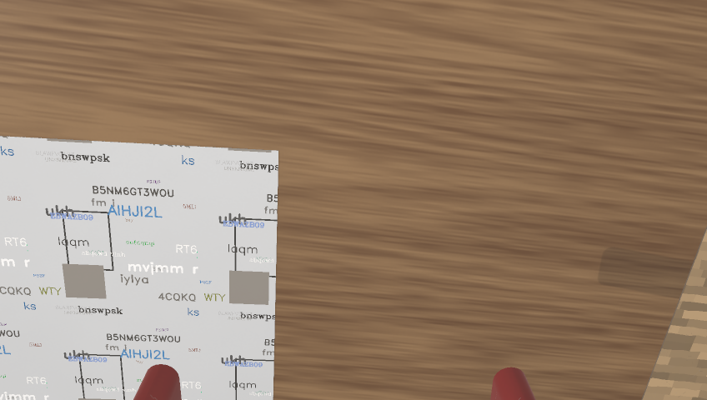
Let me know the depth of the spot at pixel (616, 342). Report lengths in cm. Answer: about 24.8 cm
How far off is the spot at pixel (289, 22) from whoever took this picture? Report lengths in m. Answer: about 0.197 m
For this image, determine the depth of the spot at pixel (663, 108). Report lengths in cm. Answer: about 21.3 cm
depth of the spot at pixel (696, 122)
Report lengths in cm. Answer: about 21.5 cm
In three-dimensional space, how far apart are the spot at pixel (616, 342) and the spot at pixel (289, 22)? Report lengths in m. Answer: about 0.182 m
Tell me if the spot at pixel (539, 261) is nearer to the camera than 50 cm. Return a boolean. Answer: true
